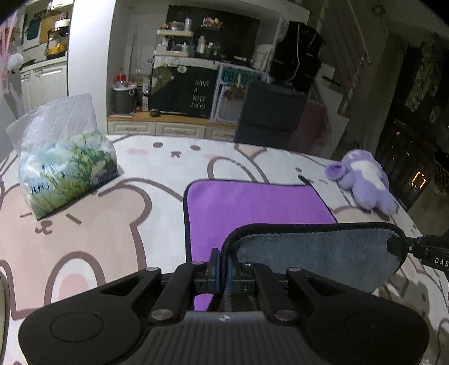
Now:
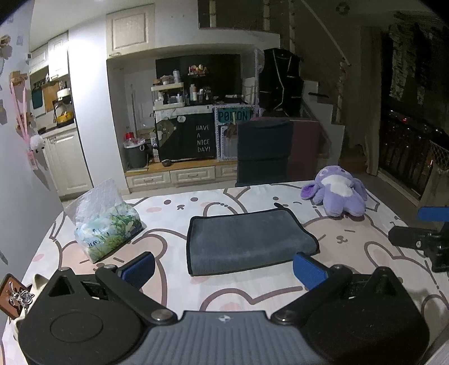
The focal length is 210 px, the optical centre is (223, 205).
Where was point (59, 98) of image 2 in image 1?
[56, 28]
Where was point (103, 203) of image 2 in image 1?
[66, 126]
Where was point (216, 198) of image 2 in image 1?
[224, 152]
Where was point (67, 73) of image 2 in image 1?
[72, 3]
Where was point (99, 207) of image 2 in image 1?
[59, 130]
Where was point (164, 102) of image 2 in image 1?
[167, 49]
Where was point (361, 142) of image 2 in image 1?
[358, 140]
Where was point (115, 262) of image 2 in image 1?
[68, 221]
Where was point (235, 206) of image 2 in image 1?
[250, 167]
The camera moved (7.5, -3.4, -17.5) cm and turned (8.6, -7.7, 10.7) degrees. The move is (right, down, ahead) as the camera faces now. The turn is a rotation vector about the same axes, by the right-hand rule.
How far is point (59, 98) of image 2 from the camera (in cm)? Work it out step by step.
In image 1: (56, 28)
Lens distortion: too large to triangulate
Depth by eye ≈ 149.6 cm
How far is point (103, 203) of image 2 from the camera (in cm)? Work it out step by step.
In image 1: (66, 126)
Lens distortion: too large to triangulate
Depth by eye ≈ 45.3 cm
